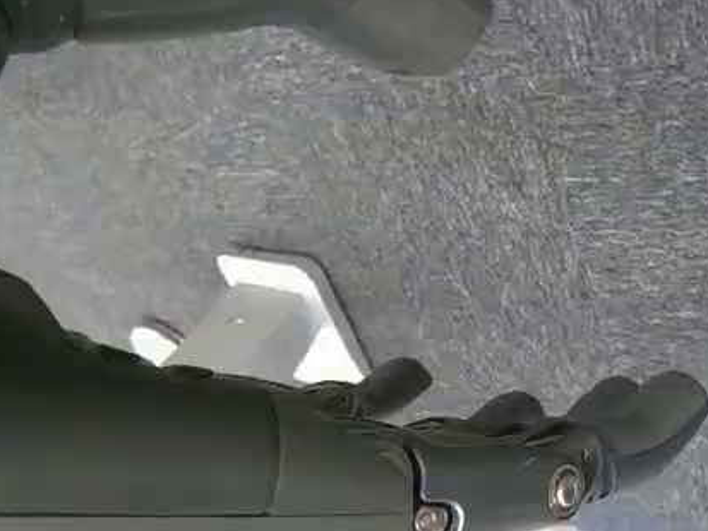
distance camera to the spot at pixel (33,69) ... 1.49m
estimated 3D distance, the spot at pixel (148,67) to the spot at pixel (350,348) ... 0.55m
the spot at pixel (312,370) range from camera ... 1.45m
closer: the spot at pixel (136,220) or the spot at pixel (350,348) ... The spot at pixel (350,348)
